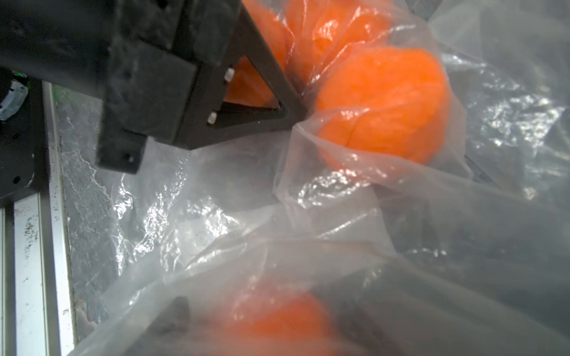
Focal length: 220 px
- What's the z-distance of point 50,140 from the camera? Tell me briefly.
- The scene depth at point 50,140 is 177 mm.
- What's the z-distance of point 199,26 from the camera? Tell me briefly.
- The scene depth at point 199,26 is 63 mm.
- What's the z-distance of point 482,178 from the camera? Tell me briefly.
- The scene depth at point 482,178 is 136 mm.
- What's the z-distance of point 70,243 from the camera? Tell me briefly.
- The scene depth at point 70,243 is 148 mm.
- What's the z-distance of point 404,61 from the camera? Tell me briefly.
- The scene depth at point 404,61 is 107 mm.
